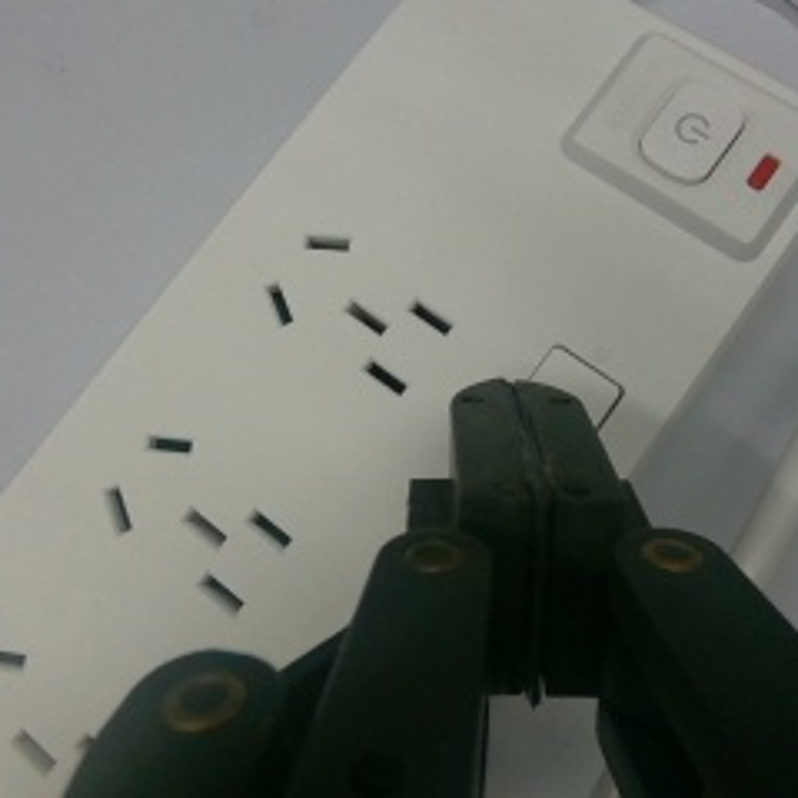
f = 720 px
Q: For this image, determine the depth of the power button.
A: Roughly 0.122 m
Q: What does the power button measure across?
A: Roughly 0.013 m
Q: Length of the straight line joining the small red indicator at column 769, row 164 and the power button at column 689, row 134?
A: Roughly 0.014 m
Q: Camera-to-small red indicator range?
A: Roughly 0.120 m
